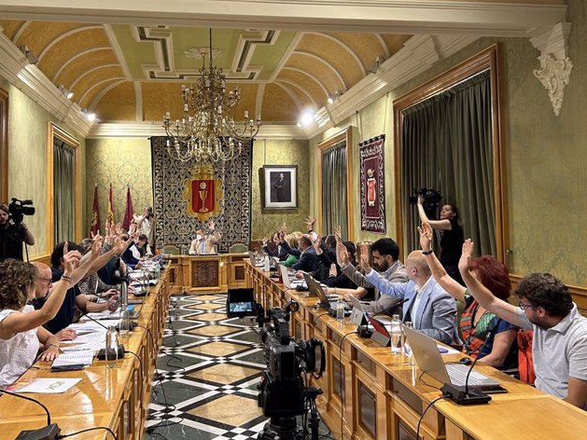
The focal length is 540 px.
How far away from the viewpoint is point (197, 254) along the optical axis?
38.2 ft

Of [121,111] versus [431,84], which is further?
[121,111]

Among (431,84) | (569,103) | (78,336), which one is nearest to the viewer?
(78,336)

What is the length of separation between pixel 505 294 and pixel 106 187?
10.7 m

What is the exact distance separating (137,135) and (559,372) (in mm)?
11372

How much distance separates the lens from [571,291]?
4.22 m

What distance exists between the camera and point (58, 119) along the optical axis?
9444 mm

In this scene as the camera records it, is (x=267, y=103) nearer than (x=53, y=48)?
No

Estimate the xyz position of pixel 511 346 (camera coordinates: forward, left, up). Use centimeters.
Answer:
(281, -114, -66)

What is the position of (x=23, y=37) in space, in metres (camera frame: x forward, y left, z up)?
(6.65, 3.32, 2.24)

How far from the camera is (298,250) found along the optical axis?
9.42 meters

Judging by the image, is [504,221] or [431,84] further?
[431,84]

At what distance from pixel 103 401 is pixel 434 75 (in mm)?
5467

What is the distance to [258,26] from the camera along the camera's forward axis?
4270mm

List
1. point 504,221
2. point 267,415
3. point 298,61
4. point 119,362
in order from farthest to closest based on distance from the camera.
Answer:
point 298,61 → point 504,221 → point 119,362 → point 267,415

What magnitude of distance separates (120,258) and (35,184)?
2.06 m

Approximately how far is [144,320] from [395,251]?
83.8 inches

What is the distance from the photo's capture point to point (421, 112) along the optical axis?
6.74 metres

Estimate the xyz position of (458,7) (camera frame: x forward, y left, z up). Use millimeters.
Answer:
(4227, -1292, 1661)

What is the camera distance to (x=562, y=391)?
2.26 meters

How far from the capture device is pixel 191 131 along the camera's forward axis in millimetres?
8665

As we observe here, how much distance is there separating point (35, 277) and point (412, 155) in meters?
5.22

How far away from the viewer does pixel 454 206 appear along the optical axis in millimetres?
5891
